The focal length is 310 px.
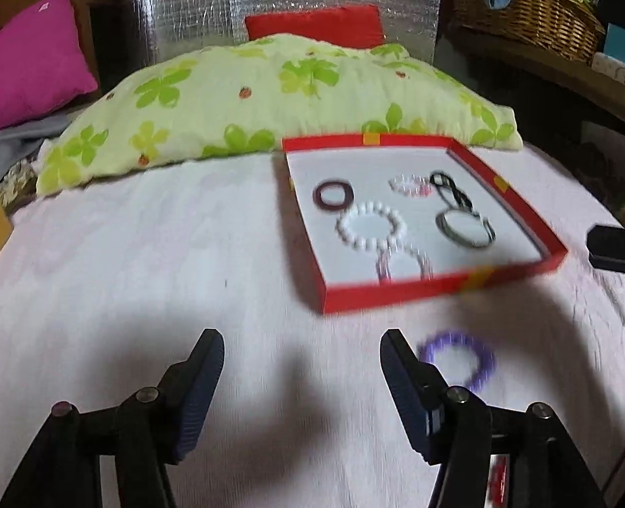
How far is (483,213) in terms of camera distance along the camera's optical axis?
0.315 meters

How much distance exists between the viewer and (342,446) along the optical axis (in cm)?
15.2

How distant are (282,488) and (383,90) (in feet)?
1.621

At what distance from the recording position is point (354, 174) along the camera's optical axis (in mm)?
360

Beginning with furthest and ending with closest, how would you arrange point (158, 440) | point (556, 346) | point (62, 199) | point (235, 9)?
point (235, 9), point (62, 199), point (556, 346), point (158, 440)

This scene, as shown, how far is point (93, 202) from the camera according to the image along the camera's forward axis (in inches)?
13.22

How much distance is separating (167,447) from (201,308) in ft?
0.554

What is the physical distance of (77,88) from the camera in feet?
1.522

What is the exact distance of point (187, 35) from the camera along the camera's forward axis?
0.731 metres

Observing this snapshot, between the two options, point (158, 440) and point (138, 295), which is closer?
point (158, 440)

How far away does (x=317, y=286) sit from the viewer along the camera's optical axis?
0.229 meters

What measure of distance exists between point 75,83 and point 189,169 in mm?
453

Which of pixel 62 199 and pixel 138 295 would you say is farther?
pixel 62 199

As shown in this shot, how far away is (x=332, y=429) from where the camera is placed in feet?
0.525

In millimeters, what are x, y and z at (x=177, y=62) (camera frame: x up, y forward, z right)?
(333, 418, -230)

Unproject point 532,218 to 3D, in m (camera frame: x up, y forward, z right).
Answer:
(0.040, 0.287, 0.254)

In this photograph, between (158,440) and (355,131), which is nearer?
(158,440)

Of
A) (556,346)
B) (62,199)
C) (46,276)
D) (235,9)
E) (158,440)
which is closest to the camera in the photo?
(158,440)

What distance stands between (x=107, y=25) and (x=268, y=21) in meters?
0.504

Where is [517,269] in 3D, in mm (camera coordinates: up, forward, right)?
(-13, 226, 181)

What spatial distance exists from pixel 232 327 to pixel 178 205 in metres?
0.183

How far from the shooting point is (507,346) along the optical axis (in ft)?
0.643

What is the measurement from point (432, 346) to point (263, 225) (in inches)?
7.50
